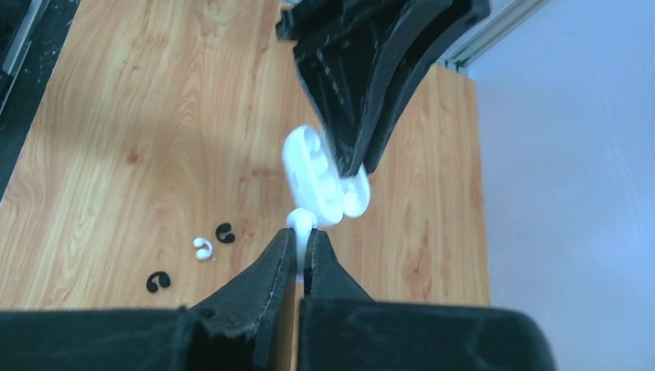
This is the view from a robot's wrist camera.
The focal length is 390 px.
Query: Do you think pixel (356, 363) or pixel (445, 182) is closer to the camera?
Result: pixel (356, 363)
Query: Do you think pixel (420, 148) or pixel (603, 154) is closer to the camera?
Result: pixel (603, 154)
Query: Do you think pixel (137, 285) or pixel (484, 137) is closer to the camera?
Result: pixel (137, 285)
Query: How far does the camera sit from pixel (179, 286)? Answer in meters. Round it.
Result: 0.46 metres
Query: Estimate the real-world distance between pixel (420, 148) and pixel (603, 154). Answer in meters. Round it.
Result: 0.27 metres
